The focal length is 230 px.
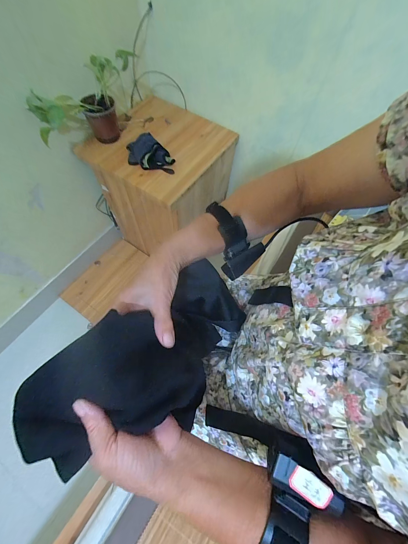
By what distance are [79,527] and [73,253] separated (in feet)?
2.801

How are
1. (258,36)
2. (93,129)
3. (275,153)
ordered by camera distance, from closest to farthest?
(258,36), (93,129), (275,153)

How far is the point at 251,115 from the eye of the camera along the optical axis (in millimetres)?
737

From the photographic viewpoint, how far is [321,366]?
8.41 inches

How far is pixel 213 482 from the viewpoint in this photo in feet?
0.757

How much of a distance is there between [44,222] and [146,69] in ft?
2.013

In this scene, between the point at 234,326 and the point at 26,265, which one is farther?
the point at 26,265

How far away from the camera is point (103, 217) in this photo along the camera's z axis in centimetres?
102.6

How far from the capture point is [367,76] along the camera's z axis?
52.7 cm

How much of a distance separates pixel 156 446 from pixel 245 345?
7.18 inches

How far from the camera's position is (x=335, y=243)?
247 mm

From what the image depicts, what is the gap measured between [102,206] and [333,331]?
3.279 feet

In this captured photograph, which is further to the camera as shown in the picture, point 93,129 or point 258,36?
point 93,129

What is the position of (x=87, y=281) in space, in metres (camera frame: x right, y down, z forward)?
(-0.543, 0.043, 1.073)

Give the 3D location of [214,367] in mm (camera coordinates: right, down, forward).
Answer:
(20, 176, 426)

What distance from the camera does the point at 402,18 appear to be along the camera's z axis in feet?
1.485

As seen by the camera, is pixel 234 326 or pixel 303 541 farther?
pixel 234 326

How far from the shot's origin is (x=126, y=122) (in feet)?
2.629

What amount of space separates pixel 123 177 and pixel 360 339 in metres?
0.712

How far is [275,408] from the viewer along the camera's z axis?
0.931 ft

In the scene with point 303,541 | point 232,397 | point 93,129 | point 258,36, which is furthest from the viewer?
point 93,129

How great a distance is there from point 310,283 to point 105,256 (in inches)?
41.53

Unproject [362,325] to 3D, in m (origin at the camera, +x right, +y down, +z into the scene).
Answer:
(0.136, 0.046, 0.199)
